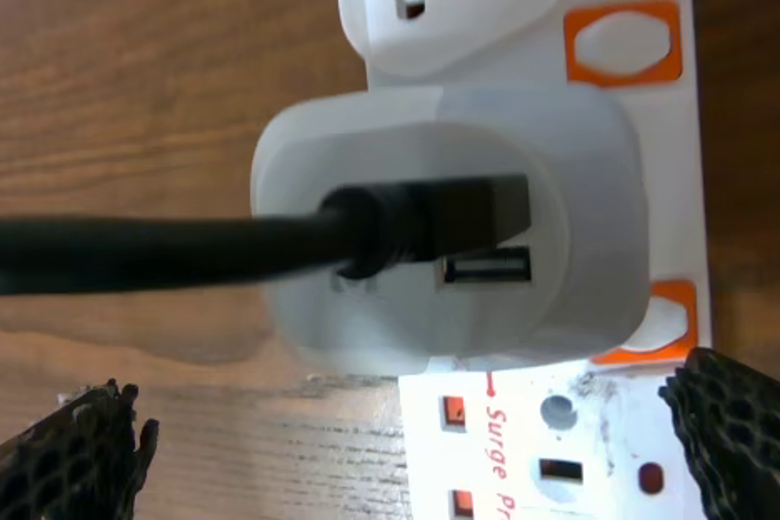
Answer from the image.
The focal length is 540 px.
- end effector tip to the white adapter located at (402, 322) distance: 2.0 centimeters
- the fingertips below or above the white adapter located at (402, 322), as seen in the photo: below
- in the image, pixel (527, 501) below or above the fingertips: below
